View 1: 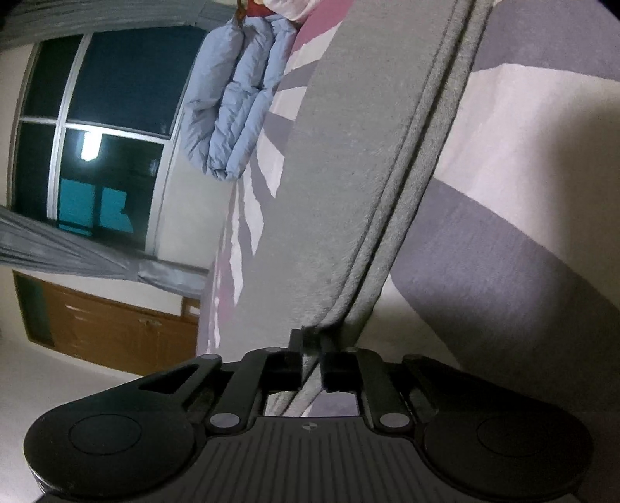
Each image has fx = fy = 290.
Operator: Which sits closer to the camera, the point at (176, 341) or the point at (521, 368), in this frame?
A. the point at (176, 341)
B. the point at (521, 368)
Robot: B
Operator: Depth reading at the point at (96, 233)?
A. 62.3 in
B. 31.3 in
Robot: A
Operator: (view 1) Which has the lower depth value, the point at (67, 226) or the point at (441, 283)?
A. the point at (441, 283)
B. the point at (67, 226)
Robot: A
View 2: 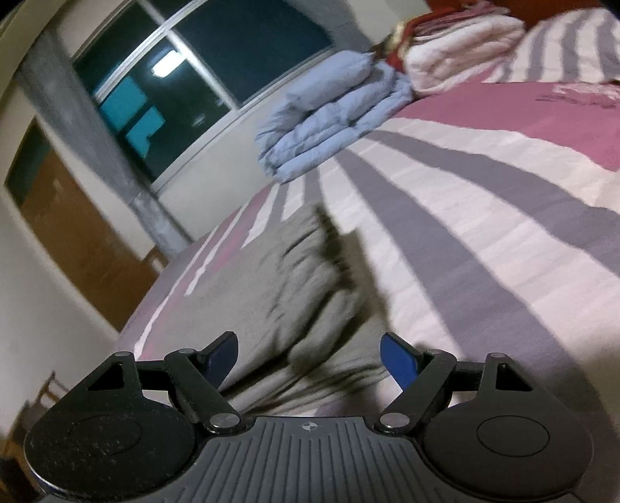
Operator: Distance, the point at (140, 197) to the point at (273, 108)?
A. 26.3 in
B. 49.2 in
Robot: B
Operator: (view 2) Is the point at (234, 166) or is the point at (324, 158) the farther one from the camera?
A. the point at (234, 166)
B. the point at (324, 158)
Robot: A
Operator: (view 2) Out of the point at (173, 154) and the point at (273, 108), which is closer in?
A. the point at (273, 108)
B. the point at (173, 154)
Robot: A
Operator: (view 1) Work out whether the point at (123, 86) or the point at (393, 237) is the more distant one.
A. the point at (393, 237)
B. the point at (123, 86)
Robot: B
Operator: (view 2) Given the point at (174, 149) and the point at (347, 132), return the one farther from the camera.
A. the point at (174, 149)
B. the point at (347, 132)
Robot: A
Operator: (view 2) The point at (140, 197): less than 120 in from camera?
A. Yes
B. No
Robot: A
